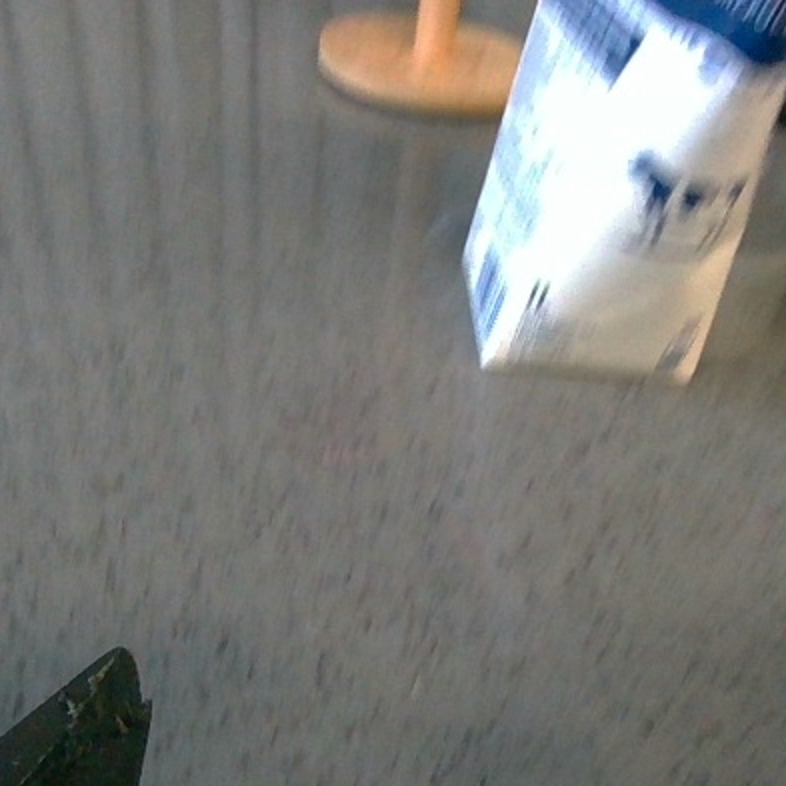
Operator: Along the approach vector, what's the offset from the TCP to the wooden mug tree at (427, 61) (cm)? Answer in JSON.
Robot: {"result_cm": 42.4}
